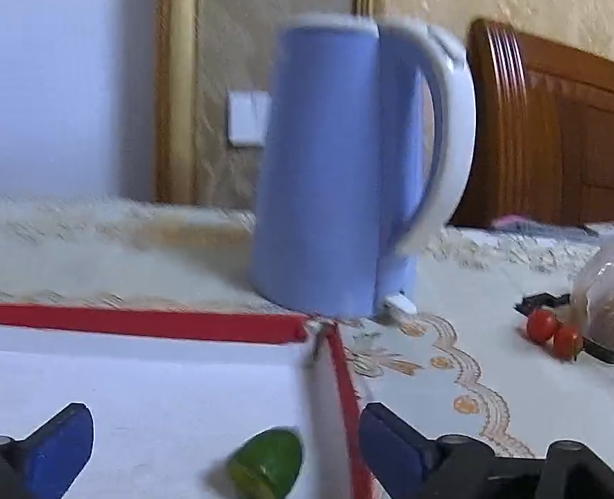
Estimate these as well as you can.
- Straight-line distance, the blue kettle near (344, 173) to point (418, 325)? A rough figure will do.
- around 14 cm
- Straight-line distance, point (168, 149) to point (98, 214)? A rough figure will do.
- around 29 cm
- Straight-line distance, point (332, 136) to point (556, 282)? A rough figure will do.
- around 33 cm
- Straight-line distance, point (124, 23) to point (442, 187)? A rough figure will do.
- around 80 cm
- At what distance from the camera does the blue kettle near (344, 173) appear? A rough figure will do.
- around 39 cm
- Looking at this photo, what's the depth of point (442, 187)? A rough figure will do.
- around 35 cm
